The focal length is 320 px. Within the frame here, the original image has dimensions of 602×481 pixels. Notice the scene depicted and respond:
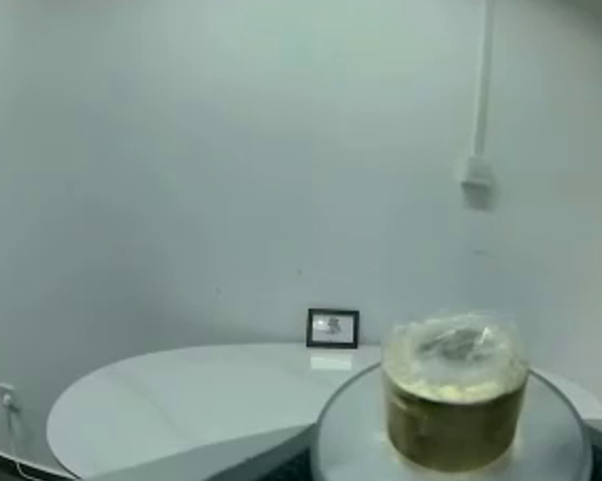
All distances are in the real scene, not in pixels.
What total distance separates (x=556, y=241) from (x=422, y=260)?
52.1cm

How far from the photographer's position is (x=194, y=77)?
3.298ft

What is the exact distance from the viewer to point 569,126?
86.9 cm

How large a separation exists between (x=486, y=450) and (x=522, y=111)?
119.8 centimetres

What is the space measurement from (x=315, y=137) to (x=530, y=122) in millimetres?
736

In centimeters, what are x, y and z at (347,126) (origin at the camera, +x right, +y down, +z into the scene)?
(12.4, -34.1, 95.8)

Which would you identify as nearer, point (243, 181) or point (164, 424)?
point (164, 424)

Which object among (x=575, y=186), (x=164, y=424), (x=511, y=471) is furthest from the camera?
(x=575, y=186)

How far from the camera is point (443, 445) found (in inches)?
2.29

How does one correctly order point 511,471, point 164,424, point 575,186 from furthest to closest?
point 575,186 → point 164,424 → point 511,471

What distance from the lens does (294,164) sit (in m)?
0.975

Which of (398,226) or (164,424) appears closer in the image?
(164,424)

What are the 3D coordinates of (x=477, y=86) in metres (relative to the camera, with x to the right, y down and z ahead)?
(0.537, -0.538, 0.910)

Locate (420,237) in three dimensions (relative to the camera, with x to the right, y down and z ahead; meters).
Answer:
(0.353, -0.014, 0.934)

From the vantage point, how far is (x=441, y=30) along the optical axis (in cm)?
92.3

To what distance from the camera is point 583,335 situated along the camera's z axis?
0.859 metres

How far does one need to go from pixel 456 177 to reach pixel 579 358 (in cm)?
88.6

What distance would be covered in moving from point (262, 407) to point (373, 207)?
61.4 centimetres

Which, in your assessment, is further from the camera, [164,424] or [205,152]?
[205,152]

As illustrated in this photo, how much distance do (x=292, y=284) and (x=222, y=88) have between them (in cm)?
61.7

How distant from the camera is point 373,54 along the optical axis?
0.947m

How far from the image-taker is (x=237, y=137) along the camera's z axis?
0.991 meters

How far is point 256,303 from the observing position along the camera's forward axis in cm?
98.8
